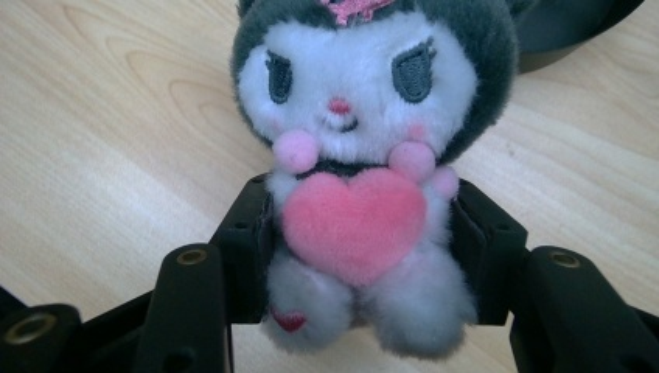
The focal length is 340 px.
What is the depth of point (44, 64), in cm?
18.5
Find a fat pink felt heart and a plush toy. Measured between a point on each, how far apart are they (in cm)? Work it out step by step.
Fat pink felt heart: pixel (353, 221), depth ≈ 6.2 cm
Plush toy: pixel (373, 78), depth ≈ 6.0 cm
Gap across the image ≈ 2.6 cm
Depth gap = 6.2 − 6.0 = 0.2 cm
Distance = √(gap across the image² + depth gap²) = √(2.6² + 0.2²) = 2.6 cm
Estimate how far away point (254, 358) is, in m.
0.174
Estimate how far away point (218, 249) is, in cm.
6.9
